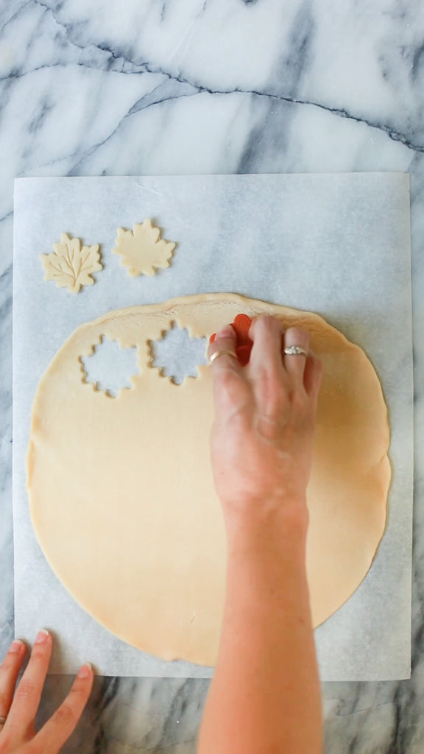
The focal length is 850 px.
the parchment paper sheet camera depth (m): 0.687
the maple leaf dough shape at (71, 263) → the parchment paper sheet at (247, 259) length (m): 0.144
the maple leaf dough shape at (71, 263) distance from viewpoint (m): 0.696
the surface at (240, 627) depth value (m): 0.559
